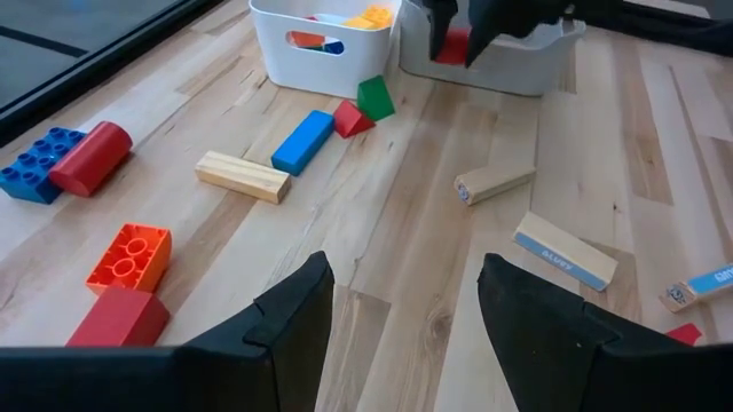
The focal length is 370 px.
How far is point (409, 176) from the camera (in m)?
0.34
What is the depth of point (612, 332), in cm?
6.1
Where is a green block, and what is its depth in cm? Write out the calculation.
Position in the image: (372, 95)
Edge pixels: (365, 80), (381, 120)
Span in pixels = √((381 − 365)² + (120 − 80)²) = 43 px
True span ≈ 4.3 cm
Depth = focal length × true span / span in pixels = 370 × 4.3 / 43 = 37.0 cm
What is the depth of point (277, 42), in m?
0.36
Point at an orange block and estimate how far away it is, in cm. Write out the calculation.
Position in the image: (133, 263)
Edge pixels: (109, 246), (158, 279)
Span in pixels = √((158 − 109)² + (279 − 246)²) = 59 px
True span ≈ 3.9 cm
Depth = focal length × true span / span in pixels = 370 × 3.9 / 59 = 24.5 cm
